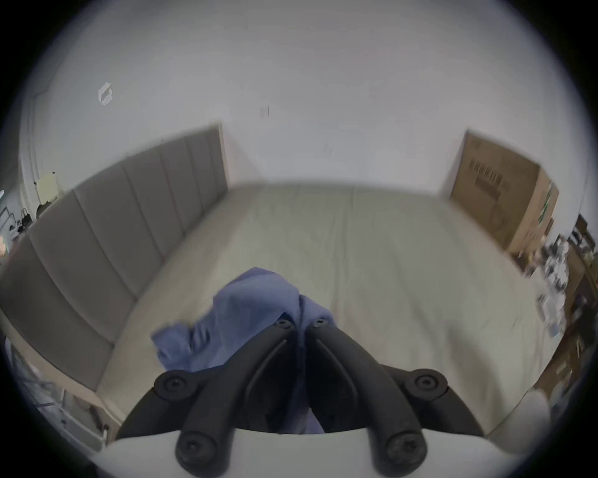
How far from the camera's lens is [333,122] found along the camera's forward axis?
0.781m

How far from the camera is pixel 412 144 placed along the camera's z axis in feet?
2.611

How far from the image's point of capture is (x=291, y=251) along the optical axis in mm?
531

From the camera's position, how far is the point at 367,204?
2.597ft

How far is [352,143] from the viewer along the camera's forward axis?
33.05 inches

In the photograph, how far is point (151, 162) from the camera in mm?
384

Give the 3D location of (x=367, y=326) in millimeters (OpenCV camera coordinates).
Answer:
(147, 189, 337)

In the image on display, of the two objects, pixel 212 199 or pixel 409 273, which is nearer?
pixel 409 273

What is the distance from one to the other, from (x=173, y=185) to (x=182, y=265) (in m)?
0.284

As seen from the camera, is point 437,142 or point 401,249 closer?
point 401,249

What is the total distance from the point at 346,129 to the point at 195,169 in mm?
759

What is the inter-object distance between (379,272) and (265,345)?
1.495 feet

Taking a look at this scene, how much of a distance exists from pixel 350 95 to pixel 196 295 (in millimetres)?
1065

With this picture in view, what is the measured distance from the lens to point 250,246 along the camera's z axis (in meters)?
0.557

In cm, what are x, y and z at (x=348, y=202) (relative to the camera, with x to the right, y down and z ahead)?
(23.5, -18.0, 81.1)

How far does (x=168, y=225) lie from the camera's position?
50.1 cm

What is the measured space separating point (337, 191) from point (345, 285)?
625 mm

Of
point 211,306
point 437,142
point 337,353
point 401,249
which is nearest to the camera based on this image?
point 337,353

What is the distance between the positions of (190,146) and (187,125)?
0.421m

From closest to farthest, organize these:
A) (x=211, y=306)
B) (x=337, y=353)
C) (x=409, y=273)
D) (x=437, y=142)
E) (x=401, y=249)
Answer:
1. (x=337, y=353)
2. (x=211, y=306)
3. (x=409, y=273)
4. (x=401, y=249)
5. (x=437, y=142)

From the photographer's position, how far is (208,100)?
2.257 ft

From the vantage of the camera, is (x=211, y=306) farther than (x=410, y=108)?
No

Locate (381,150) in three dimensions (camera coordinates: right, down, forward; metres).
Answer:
(0.461, -0.504, 0.844)
